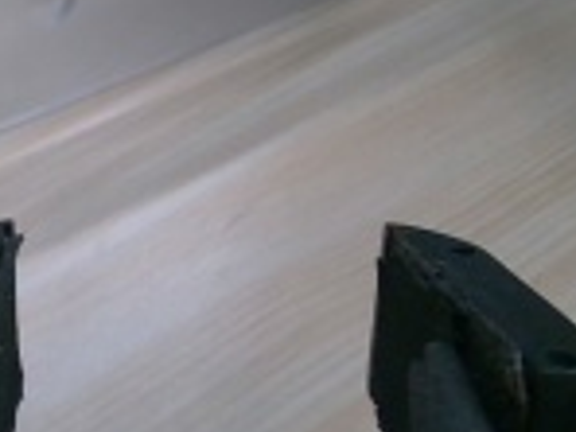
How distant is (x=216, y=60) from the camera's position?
21.3cm

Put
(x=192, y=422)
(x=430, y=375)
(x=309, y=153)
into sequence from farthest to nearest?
(x=309, y=153), (x=192, y=422), (x=430, y=375)

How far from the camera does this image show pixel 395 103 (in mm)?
217

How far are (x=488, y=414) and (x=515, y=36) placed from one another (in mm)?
178

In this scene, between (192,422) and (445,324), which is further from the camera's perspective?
(192,422)

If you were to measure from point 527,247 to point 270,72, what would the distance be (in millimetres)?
73

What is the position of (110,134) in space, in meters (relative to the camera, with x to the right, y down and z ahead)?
(-0.041, -0.019, 0.189)

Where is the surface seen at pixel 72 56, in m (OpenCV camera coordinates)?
(-0.047, -0.035, 0.179)

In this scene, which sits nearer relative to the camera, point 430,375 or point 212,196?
point 430,375

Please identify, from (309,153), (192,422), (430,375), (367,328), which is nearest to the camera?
(430,375)

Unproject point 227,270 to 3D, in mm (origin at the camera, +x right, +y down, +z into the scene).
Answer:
(-13, 11, 173)

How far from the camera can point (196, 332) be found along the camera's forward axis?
16.2 centimetres

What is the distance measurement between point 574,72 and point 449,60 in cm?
3.3

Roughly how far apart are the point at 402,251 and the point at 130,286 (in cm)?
7.8

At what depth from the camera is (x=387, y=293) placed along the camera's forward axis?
0.107 metres

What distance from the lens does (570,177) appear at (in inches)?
8.35

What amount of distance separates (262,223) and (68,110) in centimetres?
5.3

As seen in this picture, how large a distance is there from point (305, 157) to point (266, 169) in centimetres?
1.0

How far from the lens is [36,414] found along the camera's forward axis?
5.61 inches

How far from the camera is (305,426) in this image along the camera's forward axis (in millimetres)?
155

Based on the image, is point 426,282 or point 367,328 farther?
point 367,328

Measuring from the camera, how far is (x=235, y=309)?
0.551 ft

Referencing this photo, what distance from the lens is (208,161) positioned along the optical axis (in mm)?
191
